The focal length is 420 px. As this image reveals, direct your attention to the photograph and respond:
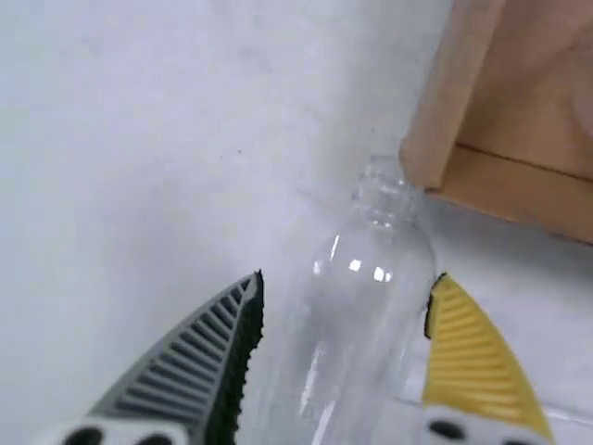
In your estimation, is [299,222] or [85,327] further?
[85,327]

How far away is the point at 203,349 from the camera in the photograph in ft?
0.315

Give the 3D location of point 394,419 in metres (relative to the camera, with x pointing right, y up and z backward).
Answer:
(0.038, -0.078, -0.167)

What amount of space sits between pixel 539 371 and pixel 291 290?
0.096 m

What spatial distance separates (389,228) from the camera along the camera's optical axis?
0.146 metres

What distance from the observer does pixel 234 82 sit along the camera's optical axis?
0.144 metres

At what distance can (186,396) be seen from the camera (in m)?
0.085

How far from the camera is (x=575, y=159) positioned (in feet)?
0.420

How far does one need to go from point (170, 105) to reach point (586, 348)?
0.172m

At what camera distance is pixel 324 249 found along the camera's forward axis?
0.512ft

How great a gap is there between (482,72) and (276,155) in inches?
2.75

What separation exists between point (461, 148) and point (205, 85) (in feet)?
0.291

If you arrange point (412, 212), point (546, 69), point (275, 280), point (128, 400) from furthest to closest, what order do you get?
point (275, 280) > point (412, 212) > point (546, 69) > point (128, 400)

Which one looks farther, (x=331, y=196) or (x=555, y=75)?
(x=331, y=196)

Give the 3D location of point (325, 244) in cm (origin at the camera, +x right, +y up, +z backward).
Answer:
(1.1, -0.8, -15.5)

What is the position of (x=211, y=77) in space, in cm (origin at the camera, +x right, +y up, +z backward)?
(-3.0, 5.0, -14.5)

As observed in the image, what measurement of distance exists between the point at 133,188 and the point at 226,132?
0.046m

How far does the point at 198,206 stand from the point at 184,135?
2.7 centimetres

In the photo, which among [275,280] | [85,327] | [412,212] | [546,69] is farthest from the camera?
[85,327]

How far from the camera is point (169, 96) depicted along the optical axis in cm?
15.0

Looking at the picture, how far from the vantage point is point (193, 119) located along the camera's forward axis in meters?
0.151

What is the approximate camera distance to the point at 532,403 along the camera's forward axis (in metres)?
0.079
